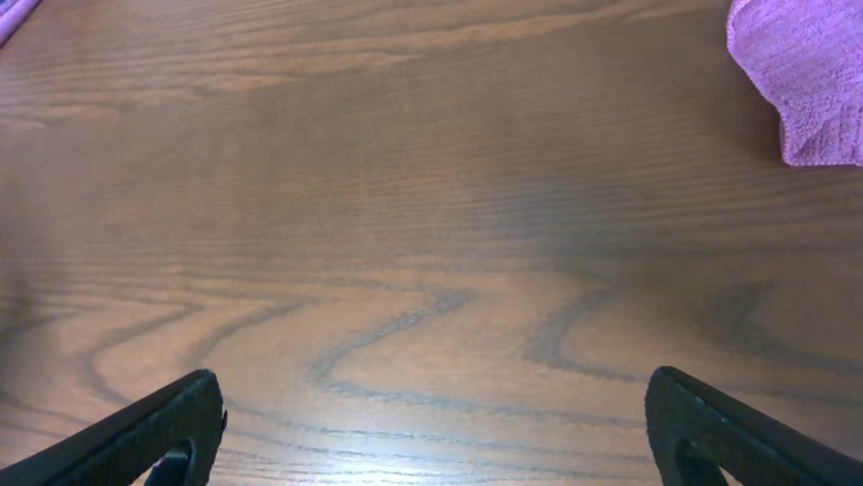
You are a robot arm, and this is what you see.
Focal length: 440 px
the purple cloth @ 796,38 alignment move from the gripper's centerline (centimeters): right 20.6, up 7.4
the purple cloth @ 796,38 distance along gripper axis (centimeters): 19.9
